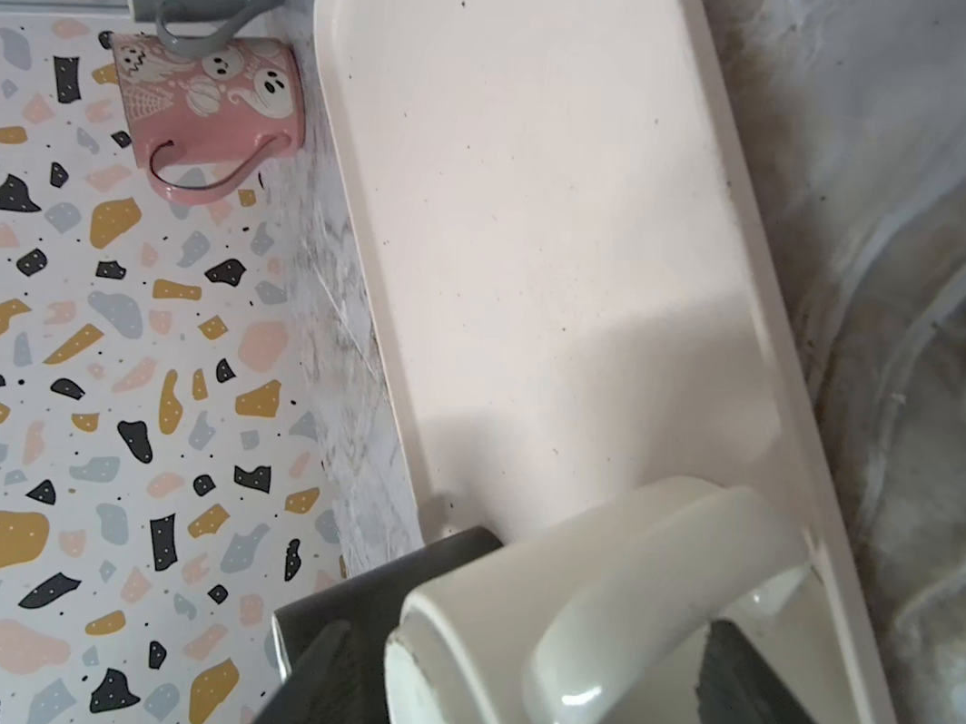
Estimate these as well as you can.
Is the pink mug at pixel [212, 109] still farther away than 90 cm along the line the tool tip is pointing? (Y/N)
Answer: N
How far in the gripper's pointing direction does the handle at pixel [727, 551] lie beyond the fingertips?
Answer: 19 mm
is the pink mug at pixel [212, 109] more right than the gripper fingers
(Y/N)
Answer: N
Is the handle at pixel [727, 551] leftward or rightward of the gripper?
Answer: Right
